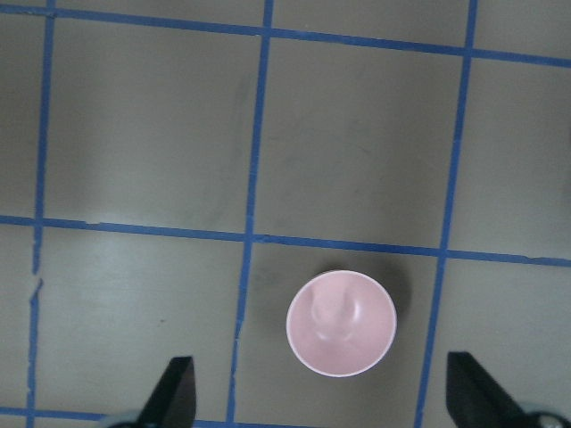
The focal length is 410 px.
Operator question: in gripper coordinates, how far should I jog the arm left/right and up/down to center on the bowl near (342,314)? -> 51 millimeters to the right, 97 millimeters down.
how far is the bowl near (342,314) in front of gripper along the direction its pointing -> Around 334 millimeters.
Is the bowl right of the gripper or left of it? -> Right.
